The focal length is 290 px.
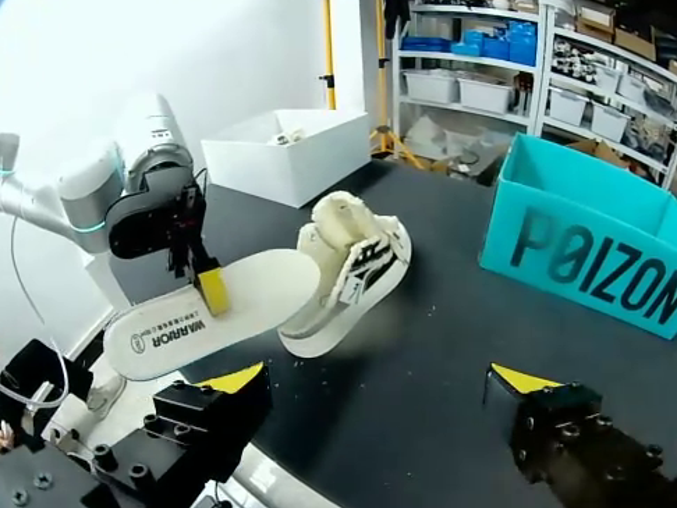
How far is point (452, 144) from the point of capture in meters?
2.35

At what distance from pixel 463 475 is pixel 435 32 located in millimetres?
3624

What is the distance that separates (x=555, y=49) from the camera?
1251 mm

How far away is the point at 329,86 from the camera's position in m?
1.51

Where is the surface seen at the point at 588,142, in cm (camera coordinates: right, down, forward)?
(150.6, -73.2, 122.5)

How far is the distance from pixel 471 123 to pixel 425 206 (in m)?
2.17

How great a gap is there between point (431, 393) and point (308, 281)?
182 millimetres

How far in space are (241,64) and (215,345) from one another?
1.84m

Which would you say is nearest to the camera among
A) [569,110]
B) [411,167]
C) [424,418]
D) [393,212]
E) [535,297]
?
[424,418]

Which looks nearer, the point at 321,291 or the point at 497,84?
the point at 321,291

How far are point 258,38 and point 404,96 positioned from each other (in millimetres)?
1395

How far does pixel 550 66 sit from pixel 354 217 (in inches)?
84.88

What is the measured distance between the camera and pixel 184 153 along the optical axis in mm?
314

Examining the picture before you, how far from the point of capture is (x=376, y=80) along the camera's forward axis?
2.25 m

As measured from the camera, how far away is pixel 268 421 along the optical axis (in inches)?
11.11

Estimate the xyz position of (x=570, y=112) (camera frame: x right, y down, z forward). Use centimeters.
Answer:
(158.3, -105.4, 140.8)

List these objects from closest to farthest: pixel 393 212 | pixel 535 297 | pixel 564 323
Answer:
1. pixel 564 323
2. pixel 535 297
3. pixel 393 212

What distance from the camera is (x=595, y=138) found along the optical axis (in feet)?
4.46

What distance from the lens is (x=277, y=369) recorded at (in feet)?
1.10

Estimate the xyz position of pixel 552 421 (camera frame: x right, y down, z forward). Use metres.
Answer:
(0.055, 0.044, 0.053)

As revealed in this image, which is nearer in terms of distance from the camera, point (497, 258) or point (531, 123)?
point (497, 258)

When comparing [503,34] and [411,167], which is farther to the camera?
[503,34]

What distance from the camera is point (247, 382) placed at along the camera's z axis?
8.9cm
